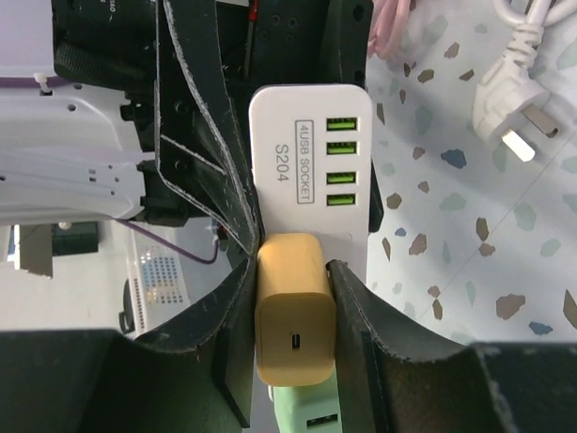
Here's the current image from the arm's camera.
- Depth of the loose white pronged plug located at <508, 115> from the viewer in inches?
- 6.7 inches.
- Depth of the socket located at <317, 152> from the viewer in inches?
- 5.6 inches.
- Depth of the green plug located at <309, 421> from the viewer in inches?
- 5.5 inches.
- Depth of the yellow plug located at <292, 321> from the viewer in inches?
- 4.6 inches.
- Depth of the surface at <360, 330> from the viewer in inches?
- 3.2 inches.
